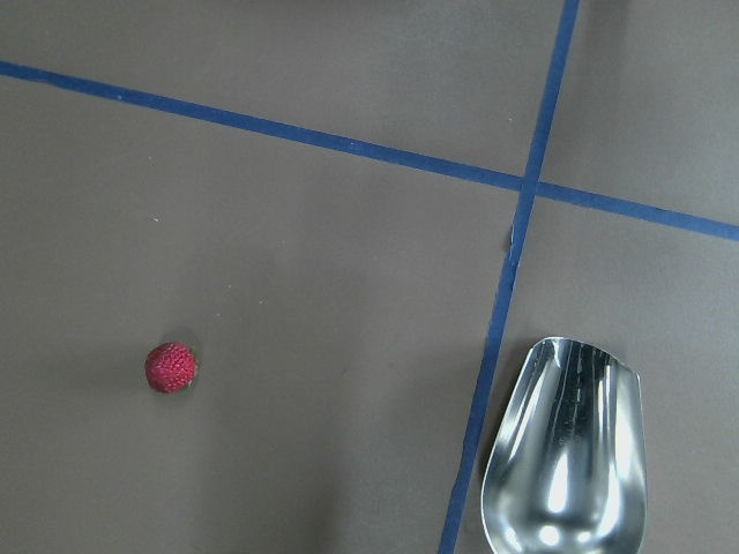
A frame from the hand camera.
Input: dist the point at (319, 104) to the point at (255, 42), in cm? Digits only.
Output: 6.2
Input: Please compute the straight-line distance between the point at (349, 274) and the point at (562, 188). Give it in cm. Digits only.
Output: 15.5
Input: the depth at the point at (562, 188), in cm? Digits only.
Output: 35.9
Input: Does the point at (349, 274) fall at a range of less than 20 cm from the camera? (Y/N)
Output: N.
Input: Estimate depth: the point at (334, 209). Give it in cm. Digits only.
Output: 36.1
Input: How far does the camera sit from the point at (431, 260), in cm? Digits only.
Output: 35.8
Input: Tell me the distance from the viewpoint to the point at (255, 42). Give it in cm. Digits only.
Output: 36.8
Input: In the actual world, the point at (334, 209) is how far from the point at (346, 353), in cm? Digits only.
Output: 9.8
